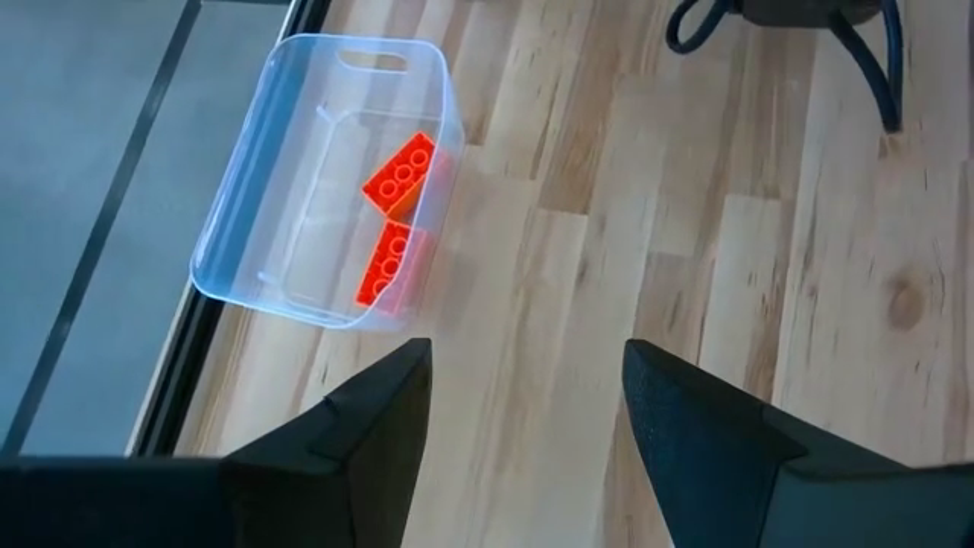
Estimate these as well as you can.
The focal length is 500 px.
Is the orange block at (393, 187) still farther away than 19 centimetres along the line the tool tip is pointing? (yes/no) yes
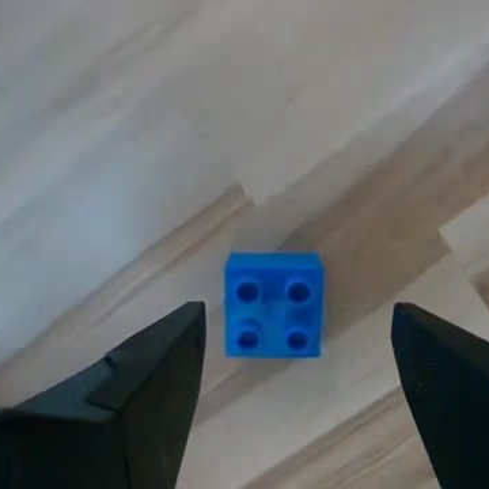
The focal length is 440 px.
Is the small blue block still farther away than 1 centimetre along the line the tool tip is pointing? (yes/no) yes
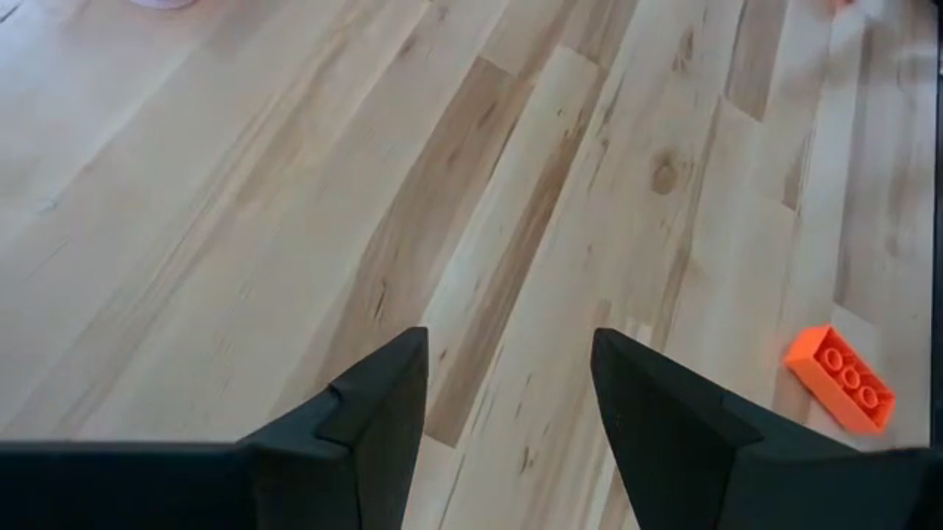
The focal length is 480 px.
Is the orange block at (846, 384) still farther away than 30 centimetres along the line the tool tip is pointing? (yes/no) no
